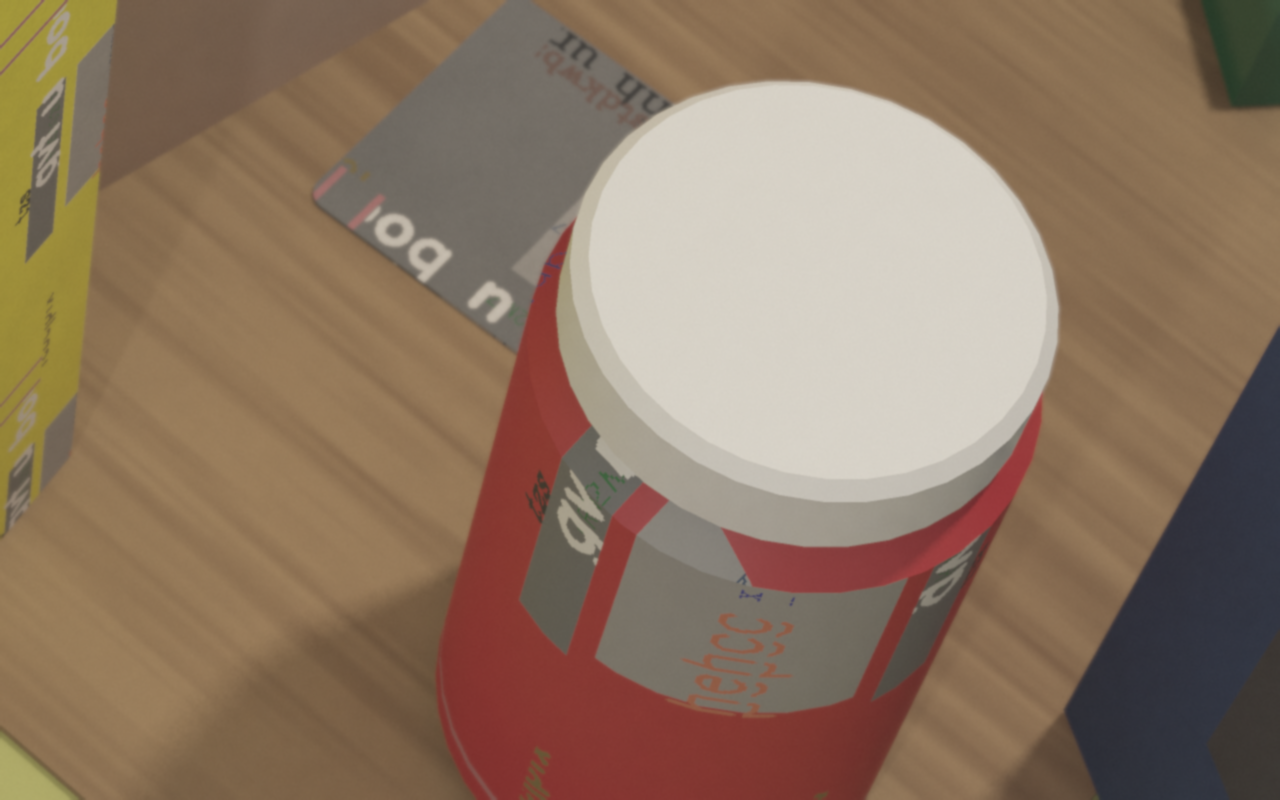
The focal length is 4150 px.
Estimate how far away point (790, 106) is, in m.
0.519
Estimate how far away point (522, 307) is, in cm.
63.7
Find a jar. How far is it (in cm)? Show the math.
Position in the image: (746, 456)
Edges: (504, 401), (995, 534)
Span in pixels = sqrt((995 - 504)^2 + (534 - 401)^2) = 509 px
Actual span: about 6.5 cm
Depth = focal length * actual span / span in pixels = 4150 * 6.5 / 509 = 53.0 cm
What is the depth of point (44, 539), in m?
0.603
